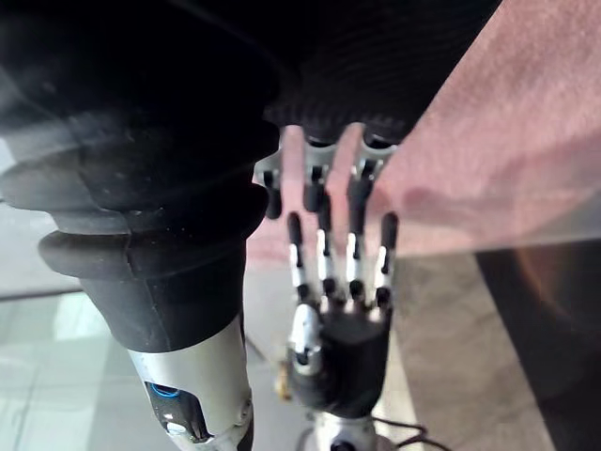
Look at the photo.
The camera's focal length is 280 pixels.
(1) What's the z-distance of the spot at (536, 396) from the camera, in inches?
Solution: The camera is 14.8 in from the spot at (536, 396).
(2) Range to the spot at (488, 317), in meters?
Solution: 0.436 m or so.
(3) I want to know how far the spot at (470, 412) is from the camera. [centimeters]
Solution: Approximately 37.8 cm.
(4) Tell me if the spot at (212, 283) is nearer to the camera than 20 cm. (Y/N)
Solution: Y.
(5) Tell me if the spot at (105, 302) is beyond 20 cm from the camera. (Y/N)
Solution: N.
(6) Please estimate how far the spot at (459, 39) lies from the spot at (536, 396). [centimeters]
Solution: Roughly 49.5 cm in a straight line.
